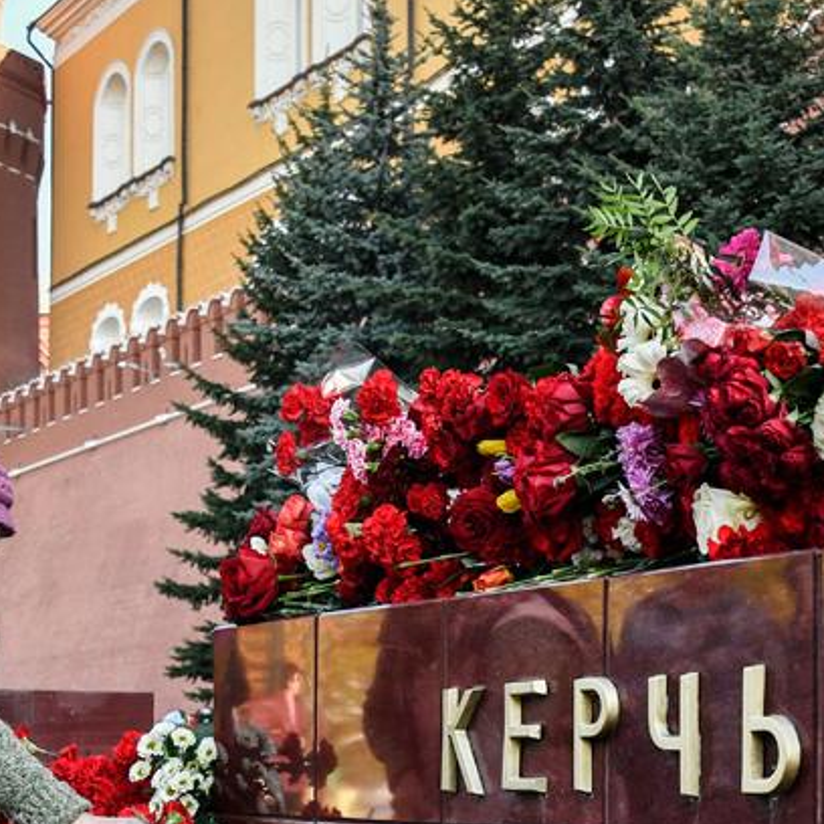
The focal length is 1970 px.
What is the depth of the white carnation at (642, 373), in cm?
316.8
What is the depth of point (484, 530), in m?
3.54
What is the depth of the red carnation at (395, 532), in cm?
377.0
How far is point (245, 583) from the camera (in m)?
4.13
